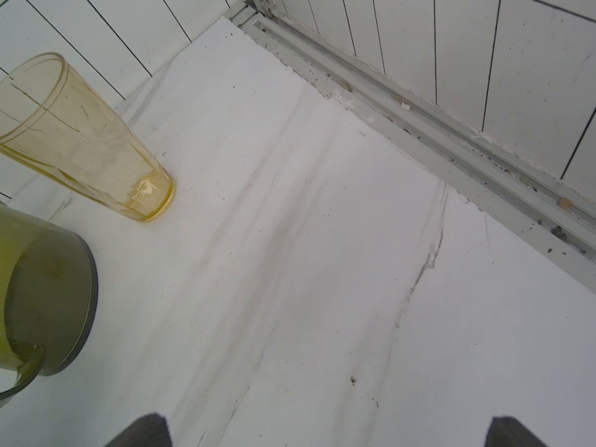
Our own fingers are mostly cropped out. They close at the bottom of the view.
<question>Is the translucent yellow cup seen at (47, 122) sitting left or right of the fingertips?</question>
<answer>left</answer>
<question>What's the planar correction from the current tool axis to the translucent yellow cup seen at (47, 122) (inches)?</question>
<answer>left by 8.1 and up by 2.1</answer>
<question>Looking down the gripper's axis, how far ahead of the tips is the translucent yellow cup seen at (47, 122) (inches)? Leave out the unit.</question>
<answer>7.3</answer>
